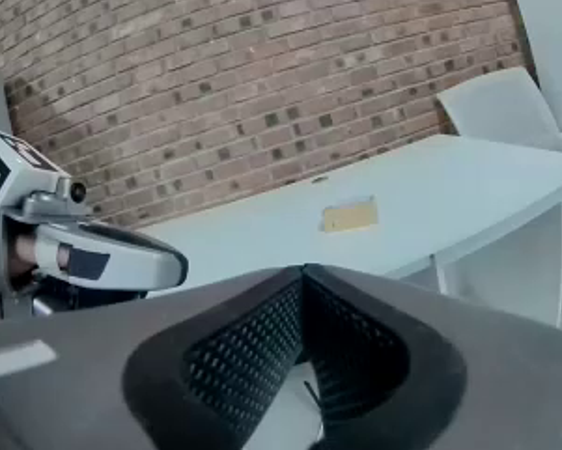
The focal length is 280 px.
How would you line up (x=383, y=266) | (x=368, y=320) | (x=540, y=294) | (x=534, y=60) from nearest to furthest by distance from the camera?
(x=368, y=320), (x=383, y=266), (x=540, y=294), (x=534, y=60)

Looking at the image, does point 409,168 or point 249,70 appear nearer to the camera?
point 409,168

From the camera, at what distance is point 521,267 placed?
578 millimetres

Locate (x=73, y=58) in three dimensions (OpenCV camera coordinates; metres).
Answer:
(-0.781, -0.538, 0.787)

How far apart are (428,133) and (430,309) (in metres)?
1.034

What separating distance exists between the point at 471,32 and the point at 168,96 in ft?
3.859

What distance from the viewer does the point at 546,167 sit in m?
0.408

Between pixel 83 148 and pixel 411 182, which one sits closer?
pixel 411 182

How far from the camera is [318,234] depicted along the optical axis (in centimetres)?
56.3

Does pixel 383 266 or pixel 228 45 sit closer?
pixel 383 266

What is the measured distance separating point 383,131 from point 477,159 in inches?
15.67

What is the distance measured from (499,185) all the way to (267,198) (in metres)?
0.631

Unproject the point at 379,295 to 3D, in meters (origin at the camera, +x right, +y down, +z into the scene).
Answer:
(0.032, 0.024, 0.092)

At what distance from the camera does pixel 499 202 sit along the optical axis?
15.70 inches

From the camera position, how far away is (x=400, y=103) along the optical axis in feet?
2.865

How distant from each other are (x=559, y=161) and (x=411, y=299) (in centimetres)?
59.9

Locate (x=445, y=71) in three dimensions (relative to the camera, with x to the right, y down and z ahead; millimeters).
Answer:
(617, -535, 828)

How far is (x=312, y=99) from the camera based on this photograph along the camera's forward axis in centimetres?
86.6

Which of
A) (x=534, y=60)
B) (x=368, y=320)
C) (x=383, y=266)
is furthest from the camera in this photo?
(x=534, y=60)

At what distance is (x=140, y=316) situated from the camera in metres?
0.080

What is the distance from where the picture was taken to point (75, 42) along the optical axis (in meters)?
0.762

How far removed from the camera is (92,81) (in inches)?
32.36

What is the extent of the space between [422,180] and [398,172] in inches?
4.21
